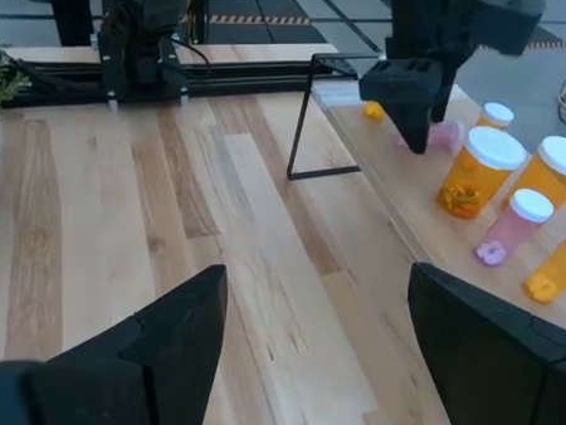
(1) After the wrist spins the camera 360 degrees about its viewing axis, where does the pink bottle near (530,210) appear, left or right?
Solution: right
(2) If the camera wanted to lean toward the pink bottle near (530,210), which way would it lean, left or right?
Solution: right
